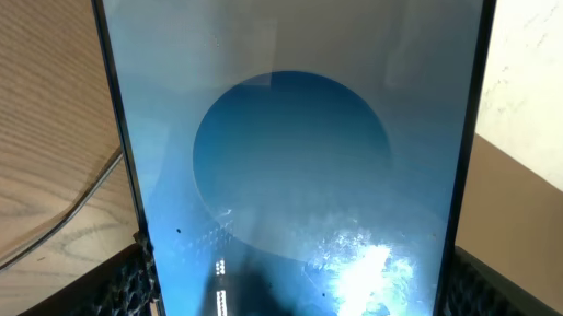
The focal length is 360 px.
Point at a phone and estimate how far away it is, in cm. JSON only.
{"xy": [294, 51], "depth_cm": 6.9}
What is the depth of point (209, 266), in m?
0.088
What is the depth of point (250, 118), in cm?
7.4
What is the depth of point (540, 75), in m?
0.539
